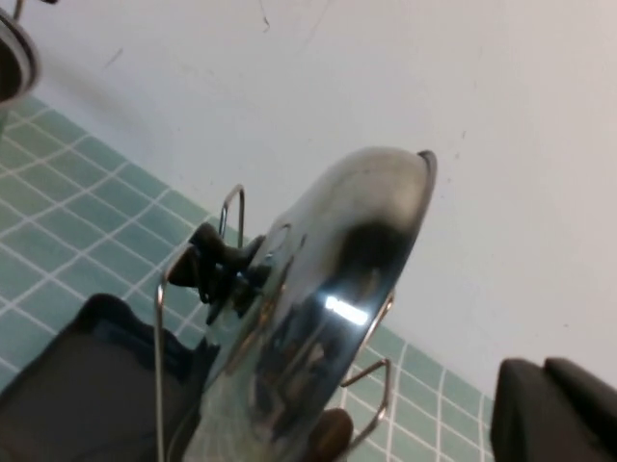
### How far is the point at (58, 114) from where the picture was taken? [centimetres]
Roughly 59.8 centimetres.

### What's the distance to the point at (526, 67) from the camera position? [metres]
Roughly 0.470 metres from the viewpoint.

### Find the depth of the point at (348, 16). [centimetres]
About 49.3 centimetres from the camera.

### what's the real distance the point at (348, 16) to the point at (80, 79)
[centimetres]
Around 27.3 centimetres.

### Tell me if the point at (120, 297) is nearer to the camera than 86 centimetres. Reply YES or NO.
YES

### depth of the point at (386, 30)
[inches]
Approximately 19.2 inches.

